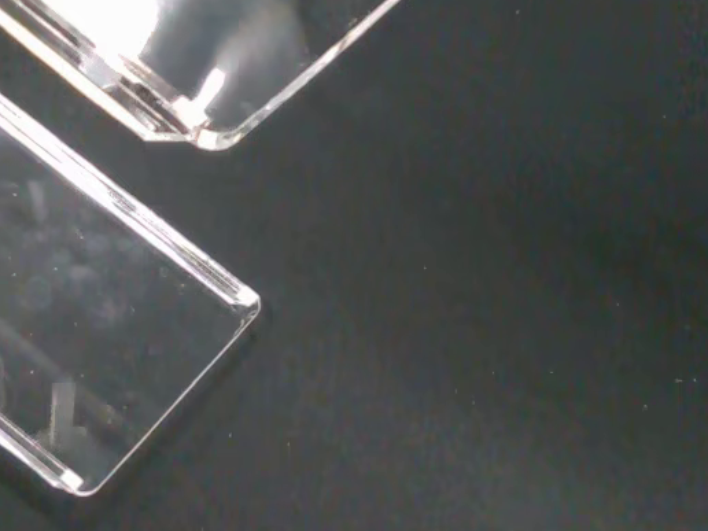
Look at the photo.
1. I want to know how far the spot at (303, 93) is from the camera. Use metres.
The spot at (303, 93) sits about 0.38 metres away.
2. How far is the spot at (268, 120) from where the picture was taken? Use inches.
It's about 14 inches away.
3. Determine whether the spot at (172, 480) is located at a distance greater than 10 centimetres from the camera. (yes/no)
Yes
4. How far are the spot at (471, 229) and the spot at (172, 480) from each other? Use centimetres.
Somewhere around 17 centimetres.
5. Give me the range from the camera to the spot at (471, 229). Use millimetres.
374 millimetres, roughly.
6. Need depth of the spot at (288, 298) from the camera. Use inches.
Looks like 13 inches.
